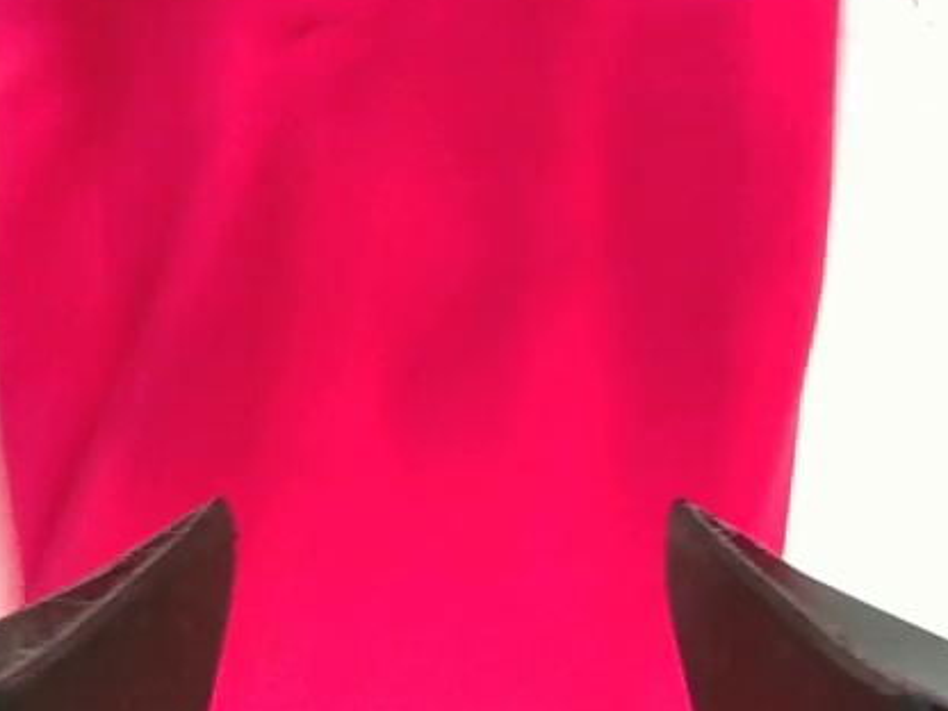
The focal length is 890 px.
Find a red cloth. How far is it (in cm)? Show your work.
Position in the image: (409, 174)
Edges: (1, 403), (796, 403)
Size in the image = 796 - 1 = 795 px
Real size ≈ 19.5 cm
Depth = focal length × real size / size in the image = 890 × 19.5 / 795 = 21.8 cm
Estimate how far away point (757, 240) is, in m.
0.192
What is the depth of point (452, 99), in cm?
20.1
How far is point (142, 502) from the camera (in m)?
0.223
